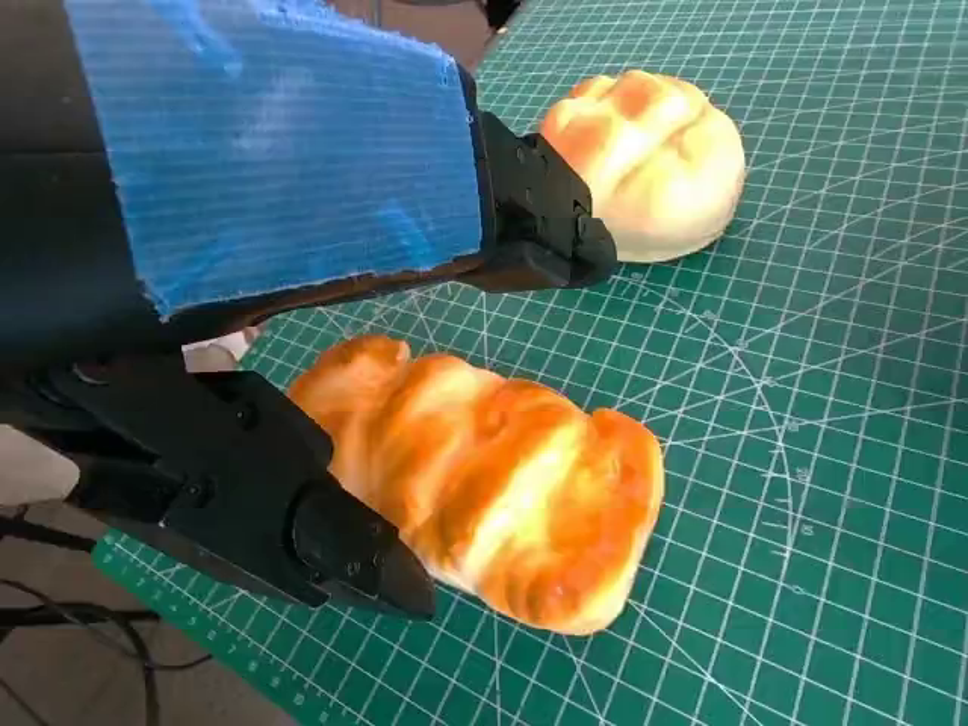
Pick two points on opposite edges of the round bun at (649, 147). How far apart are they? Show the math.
Real span ≈ 7.4 cm
Opposite edges: (605, 76), (709, 244)
Apparent span = √((709 - 605)² + (244 - 76)²) = 198 px
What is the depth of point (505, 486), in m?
0.14
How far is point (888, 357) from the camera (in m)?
0.18
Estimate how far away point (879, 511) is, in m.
0.15
